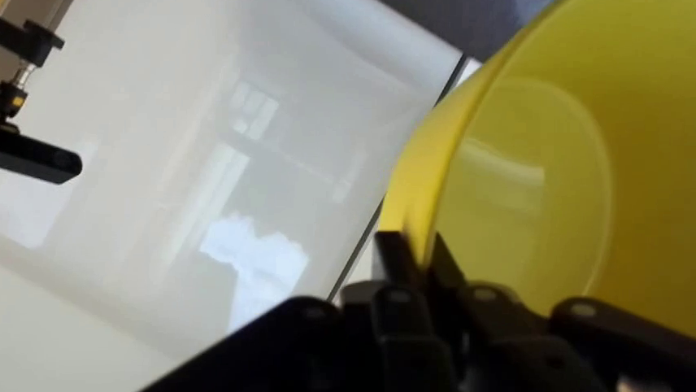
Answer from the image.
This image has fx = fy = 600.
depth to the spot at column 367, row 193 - 1.66 m
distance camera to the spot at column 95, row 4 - 1.56 m
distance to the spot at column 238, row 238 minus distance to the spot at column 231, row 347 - 1.51 m
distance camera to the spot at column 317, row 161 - 1.64 m
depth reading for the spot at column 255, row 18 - 1.60 m
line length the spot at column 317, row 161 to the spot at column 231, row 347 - 1.54 m
